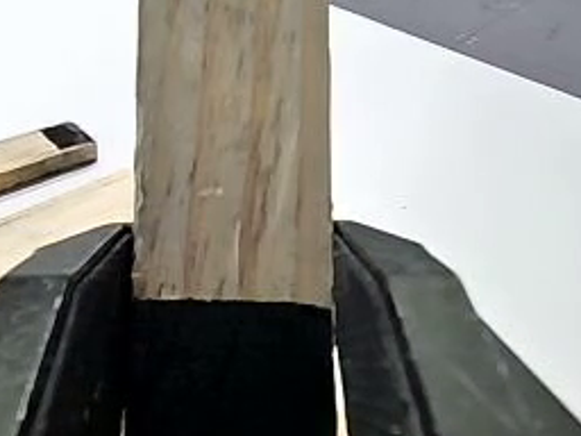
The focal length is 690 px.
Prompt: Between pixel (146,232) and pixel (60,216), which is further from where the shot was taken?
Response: pixel (60,216)

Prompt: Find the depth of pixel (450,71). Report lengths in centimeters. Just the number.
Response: 47.2

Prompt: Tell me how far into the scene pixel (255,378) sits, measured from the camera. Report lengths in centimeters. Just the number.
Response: 9.0

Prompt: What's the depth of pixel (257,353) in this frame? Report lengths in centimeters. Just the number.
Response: 9.1

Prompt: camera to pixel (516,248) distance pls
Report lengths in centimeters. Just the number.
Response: 33.1

